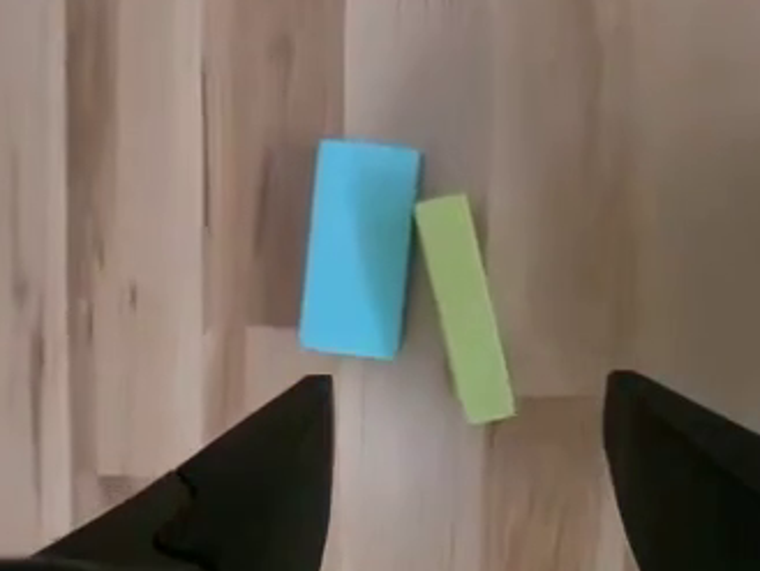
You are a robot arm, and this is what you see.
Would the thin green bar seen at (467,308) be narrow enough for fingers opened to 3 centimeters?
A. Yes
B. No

A. Yes

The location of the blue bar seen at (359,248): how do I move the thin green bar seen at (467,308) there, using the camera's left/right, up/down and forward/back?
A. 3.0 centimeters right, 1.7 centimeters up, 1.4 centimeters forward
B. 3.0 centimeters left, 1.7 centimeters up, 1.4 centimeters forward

B. 3.0 centimeters left, 1.7 centimeters up, 1.4 centimeters forward

